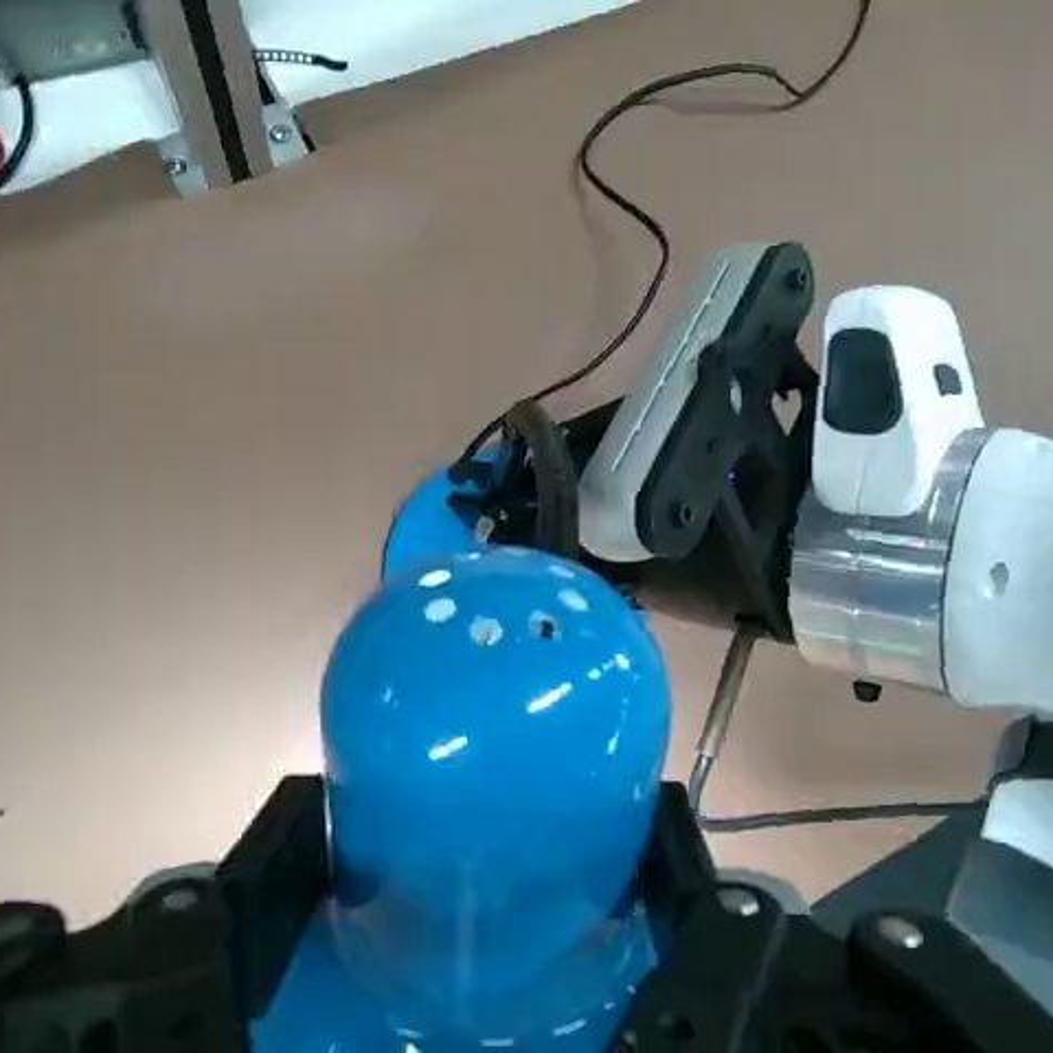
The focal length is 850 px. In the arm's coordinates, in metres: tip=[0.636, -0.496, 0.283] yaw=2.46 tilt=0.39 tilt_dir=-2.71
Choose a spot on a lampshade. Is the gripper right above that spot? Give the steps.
Lampshade: at (490, 777)
Going straight down, the gripper lands at: (489, 814)
Gap right in the image: about -0.005 m
Gap up in the image: about 0.009 m
Image right, in the arm's axes = (cos(yaw), sin(yaw)) = (cos(2.46), sin(2.46)) = (-0.777, 0.630)
Image up, in the arm's axes = (-sin(yaw), cos(yaw)) = (-0.630, -0.777)
Move = gap right * image right + gap up * image up = -0.005 * (-0.777, 0.630) + 0.009 * (-0.630, -0.777) = (-0.002, -0.010) m
Goal = tip + move = (0.636, -0.496) + (-0.002, -0.010) = (0.634, -0.506) m
Length of the move = sqrt((-0.002)^2 + (-0.010)^2) = 0.010 m
Lined up (within 0.02 m)? 0.010 < 0.02, so yes
